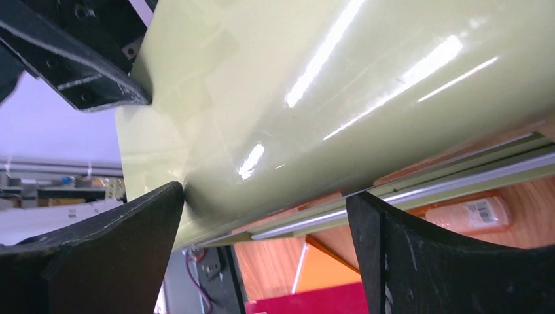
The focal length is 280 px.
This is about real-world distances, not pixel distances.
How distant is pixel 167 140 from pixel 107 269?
0.096 metres

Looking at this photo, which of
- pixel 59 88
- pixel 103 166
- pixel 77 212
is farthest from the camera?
pixel 103 166

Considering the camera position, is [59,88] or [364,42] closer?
[364,42]

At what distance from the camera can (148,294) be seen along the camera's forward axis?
0.110 m

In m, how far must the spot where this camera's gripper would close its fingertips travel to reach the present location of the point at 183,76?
0.074

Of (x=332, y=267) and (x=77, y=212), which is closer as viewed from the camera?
(x=332, y=267)

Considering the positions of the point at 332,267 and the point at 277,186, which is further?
the point at 332,267

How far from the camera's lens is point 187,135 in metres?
0.150

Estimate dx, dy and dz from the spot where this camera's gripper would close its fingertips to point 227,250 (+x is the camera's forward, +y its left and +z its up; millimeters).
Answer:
(317, 72, -141)

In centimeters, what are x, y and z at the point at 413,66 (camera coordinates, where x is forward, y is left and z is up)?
(6.7, -3.3, 2.1)

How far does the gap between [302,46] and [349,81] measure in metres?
0.022

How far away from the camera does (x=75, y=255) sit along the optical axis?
7.0 cm

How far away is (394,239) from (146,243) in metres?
0.090

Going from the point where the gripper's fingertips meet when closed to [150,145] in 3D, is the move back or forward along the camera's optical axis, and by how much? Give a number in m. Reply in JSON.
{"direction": "forward", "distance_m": 0.038}

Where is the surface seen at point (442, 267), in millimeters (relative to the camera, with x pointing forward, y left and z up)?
(62, -37, -25)

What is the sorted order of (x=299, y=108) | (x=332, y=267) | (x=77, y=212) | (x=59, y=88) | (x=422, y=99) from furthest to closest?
(x=77, y=212) → (x=332, y=267) → (x=59, y=88) → (x=299, y=108) → (x=422, y=99)

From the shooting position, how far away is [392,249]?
0.089m

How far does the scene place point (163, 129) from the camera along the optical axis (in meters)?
0.172

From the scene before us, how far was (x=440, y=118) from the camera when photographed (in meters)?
0.067

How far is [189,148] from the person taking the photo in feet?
0.488

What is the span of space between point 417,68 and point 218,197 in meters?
0.095

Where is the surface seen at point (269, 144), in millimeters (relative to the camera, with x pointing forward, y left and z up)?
(104, 2, 4)

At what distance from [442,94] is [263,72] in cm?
6.1

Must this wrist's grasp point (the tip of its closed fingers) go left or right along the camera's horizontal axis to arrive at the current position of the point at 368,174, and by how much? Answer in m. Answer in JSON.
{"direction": "right", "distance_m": 0.035}

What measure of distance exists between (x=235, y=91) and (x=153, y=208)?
0.192 ft

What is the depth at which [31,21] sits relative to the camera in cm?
17.1

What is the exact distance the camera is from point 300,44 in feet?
0.299
